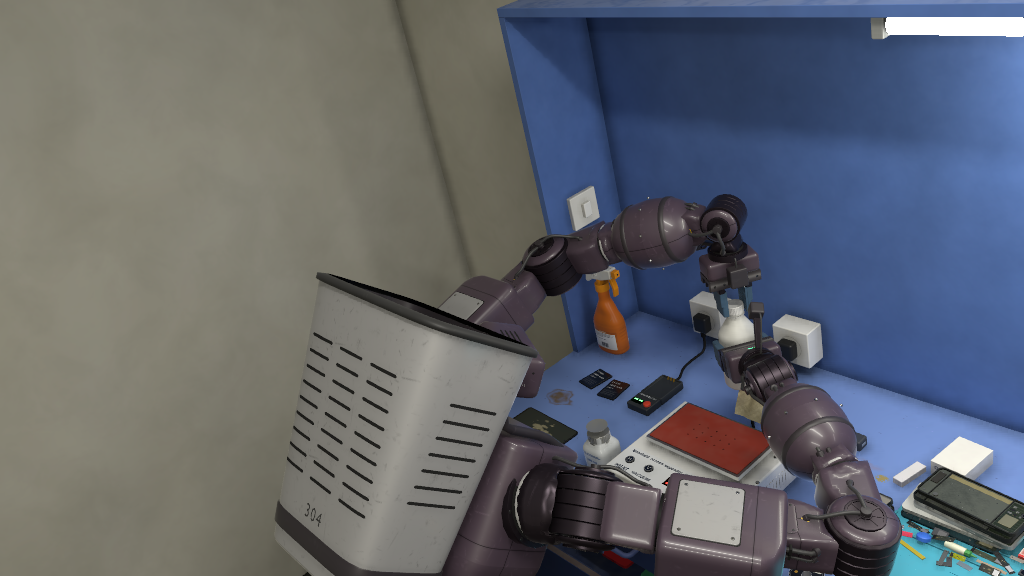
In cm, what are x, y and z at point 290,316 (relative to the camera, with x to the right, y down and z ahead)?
(-61.3, 7.9, 251.2)

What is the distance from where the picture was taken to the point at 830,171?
1.670 meters

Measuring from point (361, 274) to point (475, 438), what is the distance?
143.9 cm

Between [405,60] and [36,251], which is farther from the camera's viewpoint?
[405,60]

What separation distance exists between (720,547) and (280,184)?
162.3 centimetres

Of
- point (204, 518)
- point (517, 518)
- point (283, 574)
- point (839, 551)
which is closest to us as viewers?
point (839, 551)

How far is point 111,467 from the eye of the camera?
7.477 ft

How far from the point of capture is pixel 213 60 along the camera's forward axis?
87.40 inches

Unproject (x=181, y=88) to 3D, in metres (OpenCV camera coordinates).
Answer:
(-0.795, -0.480, 2.185)

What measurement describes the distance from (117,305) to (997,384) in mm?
1915

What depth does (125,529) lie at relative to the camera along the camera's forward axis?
2.339 m

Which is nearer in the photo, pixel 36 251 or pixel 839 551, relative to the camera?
pixel 839 551

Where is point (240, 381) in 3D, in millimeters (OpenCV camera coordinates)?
(-735, 253, 2457)

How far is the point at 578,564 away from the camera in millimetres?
1773

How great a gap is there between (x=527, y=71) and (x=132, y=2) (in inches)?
36.97

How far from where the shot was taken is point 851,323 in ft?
5.895

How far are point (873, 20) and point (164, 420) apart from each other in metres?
1.895

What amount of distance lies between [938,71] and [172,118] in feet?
5.485

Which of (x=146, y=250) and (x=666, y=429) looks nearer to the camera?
(x=666, y=429)

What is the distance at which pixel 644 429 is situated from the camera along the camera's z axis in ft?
6.120

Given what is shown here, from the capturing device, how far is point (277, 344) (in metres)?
2.505

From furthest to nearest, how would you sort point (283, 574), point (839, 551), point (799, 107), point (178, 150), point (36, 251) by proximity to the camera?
point (283, 574)
point (178, 150)
point (36, 251)
point (799, 107)
point (839, 551)

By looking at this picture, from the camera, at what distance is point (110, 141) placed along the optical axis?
6.914ft
